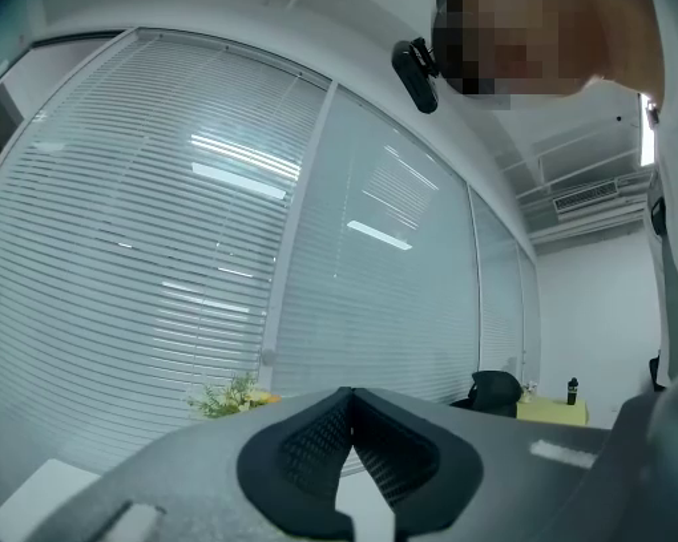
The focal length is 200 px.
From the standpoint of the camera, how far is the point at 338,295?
1.911 feet

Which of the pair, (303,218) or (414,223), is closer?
(303,218)

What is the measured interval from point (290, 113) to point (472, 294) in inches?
47.69

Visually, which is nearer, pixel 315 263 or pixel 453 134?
pixel 315 263

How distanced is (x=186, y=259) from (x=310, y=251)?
319 millimetres

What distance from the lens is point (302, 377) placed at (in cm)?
47.3

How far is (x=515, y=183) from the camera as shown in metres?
2.203

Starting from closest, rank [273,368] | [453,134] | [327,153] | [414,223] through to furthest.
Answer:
[273,368]
[327,153]
[414,223]
[453,134]

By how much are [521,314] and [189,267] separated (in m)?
2.316

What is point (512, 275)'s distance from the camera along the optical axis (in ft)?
4.699

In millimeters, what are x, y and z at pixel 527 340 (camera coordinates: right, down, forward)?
(1849, 639, 1435)

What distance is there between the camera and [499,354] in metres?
1.040

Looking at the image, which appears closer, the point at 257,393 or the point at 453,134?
the point at 257,393

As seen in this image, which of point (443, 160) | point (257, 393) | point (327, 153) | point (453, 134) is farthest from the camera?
point (453, 134)

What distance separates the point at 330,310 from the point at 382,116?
1.062 meters

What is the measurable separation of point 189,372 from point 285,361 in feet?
0.746

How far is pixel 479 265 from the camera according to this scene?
1.073 m

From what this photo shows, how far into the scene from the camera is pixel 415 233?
0.826 m

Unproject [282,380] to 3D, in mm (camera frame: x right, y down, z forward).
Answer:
(-144, 271, 446)

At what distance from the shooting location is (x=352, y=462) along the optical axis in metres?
0.468

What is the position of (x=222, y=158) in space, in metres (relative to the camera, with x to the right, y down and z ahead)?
(-0.336, -0.333, 0.511)

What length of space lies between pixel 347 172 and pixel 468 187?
3.555 feet

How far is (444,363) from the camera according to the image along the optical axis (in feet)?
2.448
